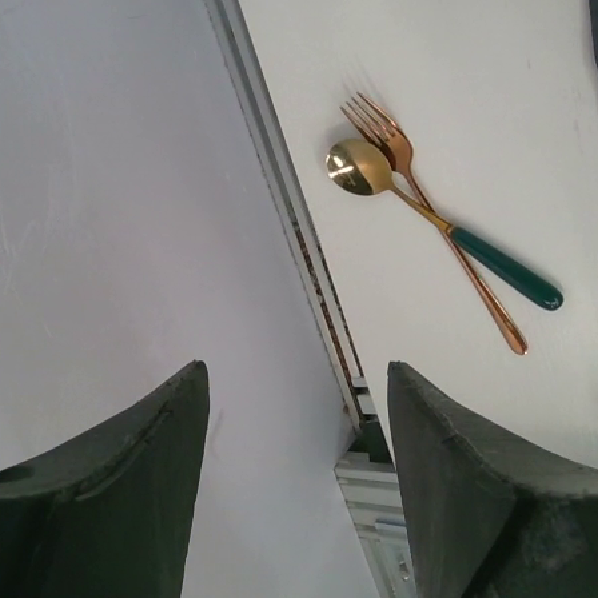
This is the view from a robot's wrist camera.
Question: Is the gap between the fingertips and the spoon @ x=358, y=166 smaller than 600 millimetres? Return a boolean.
Answer: true

Question: Verify: TCP axis passes within 42 millimetres of the copper fork @ x=375, y=126. Return a boolean.
Answer: false

Question: Is the copper fork @ x=375, y=126 beyond where the jaws end up after a 400 millimetres advance along their pointing direction? Return a boolean.
Answer: false

